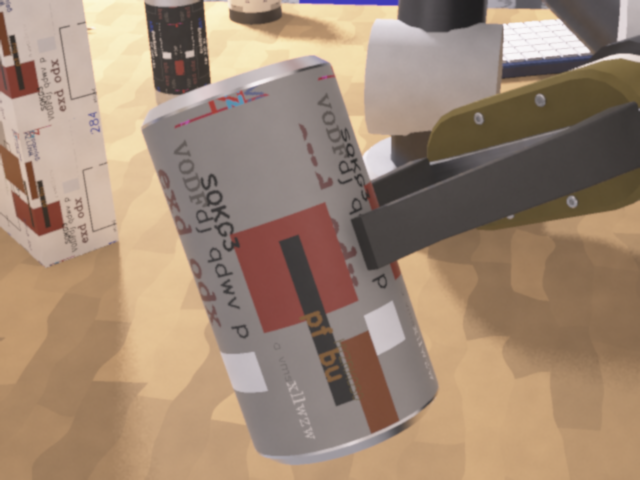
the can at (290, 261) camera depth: 29.8 cm
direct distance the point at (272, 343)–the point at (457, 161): 15.6 cm
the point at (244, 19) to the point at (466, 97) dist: 55.2 cm
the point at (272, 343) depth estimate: 30.3 cm
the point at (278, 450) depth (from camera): 31.3 cm
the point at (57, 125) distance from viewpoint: 66.4 cm
